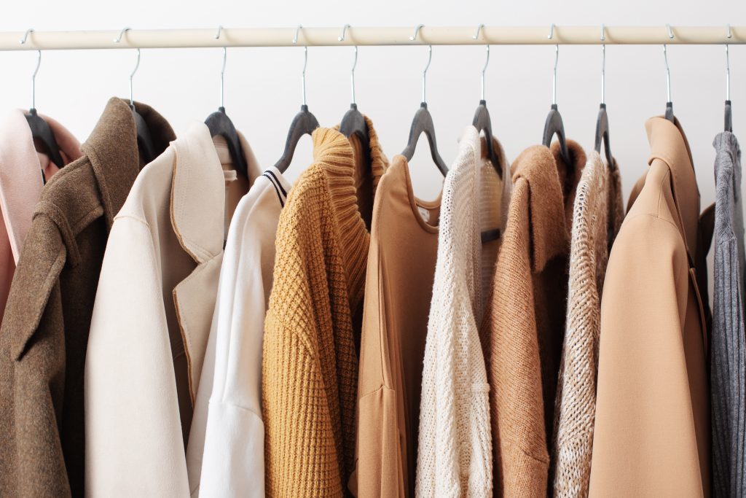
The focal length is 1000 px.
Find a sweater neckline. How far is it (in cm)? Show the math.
Location: (347, 198)
Opposite edges: (339, 131), (356, 305)
Span in the image = sqrt((356 - 339)**2 + (305 - 131)**2) = 175 px
Real span ~ 21.9 cm
Depth = focal length * real span / span in the image = 1000 * 21.9 / 175 = 125.1 cm
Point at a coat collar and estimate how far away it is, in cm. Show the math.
Location: (197, 237)
Opposite edges: (193, 405), (199, 122)
Span in the image = sqrt((199 - 193)**2 + (405 - 122)**2) = 283 px
Real span ~ 35.8 cm
Depth = focal length * real span / span in the image = 1000 * 35.8 / 283 = 126.5 cm
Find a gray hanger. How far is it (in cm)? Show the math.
Location: (485, 115)
Opposite edges: (478, 25), (500, 176)
Span in the image = sqrt((500 - 478)**2 + (176 - 25)**2) = 153 px
Real span ~ 21.3 cm
Depth = focal length * real span / span in the image = 1000 * 21.3 / 153 = 139.2 cm
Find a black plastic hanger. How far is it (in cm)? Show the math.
Location: (300, 120)
Opposite edges: (282, 173), (301, 26)
Span in the image = sqrt((301 - 282)**2 + (173 - 26)**2) = 148 px
Real span ~ 20.2 cm
Depth = focal length * real span / span in the image = 1000 * 20.2 / 148 = 136.5 cm
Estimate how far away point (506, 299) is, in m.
1.17
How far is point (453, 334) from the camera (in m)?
1.15
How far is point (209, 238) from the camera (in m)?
1.28
